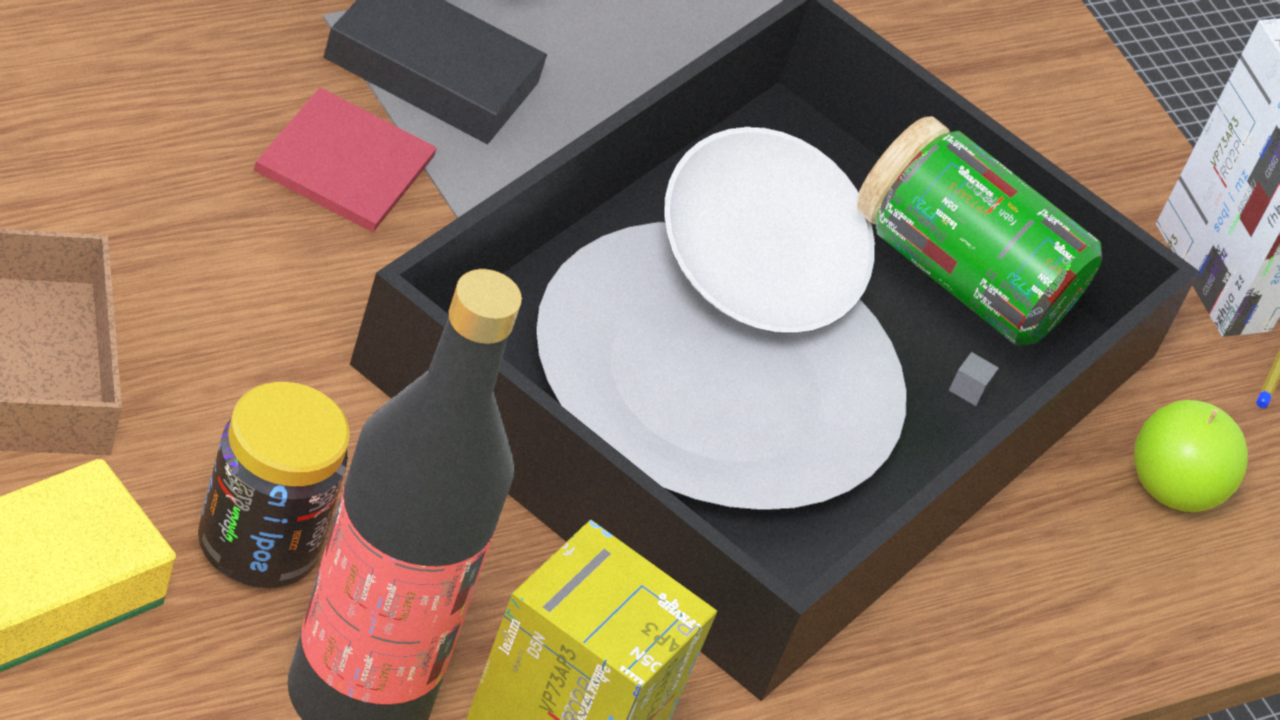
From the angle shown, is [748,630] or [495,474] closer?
[495,474]

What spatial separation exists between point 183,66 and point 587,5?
0.27 m

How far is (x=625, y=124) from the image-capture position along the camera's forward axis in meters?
2.06

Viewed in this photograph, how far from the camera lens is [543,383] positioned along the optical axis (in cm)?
200.8

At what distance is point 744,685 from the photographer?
189.9 centimetres

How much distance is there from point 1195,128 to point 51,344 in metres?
2.03

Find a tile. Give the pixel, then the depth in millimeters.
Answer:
(345, 159), 2082 millimeters

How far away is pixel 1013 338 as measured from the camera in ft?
6.70

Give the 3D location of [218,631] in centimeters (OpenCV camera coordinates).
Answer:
(-21.6, 13.9, 184.0)

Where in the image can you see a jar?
[979, 231]

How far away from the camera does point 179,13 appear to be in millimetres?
2144

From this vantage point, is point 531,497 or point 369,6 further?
point 369,6

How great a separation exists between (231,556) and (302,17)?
446 mm

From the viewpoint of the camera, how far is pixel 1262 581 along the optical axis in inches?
80.83

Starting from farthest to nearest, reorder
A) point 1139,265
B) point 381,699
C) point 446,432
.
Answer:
point 1139,265
point 381,699
point 446,432

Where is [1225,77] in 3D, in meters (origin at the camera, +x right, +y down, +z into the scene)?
(0.622, -0.300, 3.809)

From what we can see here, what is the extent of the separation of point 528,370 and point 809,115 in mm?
308

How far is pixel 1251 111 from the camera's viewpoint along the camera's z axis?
6.992ft

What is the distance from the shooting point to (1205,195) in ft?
7.17
